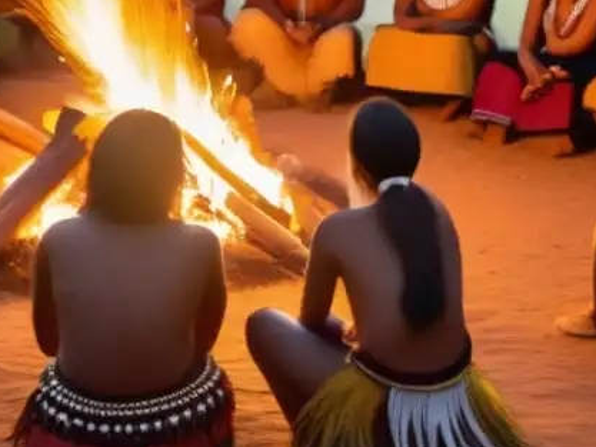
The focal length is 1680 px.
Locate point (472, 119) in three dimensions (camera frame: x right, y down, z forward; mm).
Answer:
(1003, -603, 9770)

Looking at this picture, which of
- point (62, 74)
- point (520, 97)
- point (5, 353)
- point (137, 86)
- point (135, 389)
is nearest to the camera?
point (135, 389)

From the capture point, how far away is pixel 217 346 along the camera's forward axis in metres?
6.26

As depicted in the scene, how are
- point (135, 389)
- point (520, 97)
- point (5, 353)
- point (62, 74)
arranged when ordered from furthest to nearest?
point (62, 74), point (520, 97), point (5, 353), point (135, 389)

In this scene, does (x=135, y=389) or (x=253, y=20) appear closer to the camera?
(x=135, y=389)

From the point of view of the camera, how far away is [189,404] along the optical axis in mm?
4794

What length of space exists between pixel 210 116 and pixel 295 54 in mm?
2931

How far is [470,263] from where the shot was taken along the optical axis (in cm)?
747

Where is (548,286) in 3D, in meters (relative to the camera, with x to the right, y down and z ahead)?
(1.04, 0.26, 7.13)

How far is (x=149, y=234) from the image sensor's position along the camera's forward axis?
4.69m

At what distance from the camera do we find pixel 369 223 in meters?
4.81

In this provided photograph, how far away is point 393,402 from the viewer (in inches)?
191

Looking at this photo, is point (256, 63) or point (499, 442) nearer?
point (499, 442)

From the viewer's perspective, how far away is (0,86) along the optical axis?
11.1 metres

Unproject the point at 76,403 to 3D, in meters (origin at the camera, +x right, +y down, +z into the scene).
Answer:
(-0.62, 0.51, 4.74)

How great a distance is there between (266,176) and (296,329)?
258 cm

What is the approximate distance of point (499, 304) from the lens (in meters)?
6.84

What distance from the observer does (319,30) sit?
34.3 feet

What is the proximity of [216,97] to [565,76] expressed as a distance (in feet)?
7.24

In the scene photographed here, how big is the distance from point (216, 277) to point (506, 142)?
199 inches

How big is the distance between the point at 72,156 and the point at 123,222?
7.47ft

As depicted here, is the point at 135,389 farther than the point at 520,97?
No

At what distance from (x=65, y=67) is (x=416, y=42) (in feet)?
9.59
